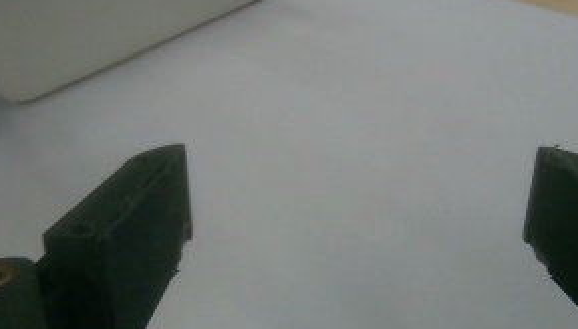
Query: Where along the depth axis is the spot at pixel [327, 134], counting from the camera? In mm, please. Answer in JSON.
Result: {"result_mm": 282}
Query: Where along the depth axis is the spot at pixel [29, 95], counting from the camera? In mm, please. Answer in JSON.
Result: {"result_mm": 345}
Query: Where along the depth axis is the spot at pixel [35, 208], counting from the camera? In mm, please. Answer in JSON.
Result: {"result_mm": 269}
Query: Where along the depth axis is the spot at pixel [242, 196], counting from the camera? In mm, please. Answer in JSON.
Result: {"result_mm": 254}
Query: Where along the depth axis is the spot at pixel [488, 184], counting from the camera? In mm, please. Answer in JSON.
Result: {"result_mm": 235}
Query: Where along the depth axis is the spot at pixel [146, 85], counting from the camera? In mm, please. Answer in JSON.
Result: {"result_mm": 348}
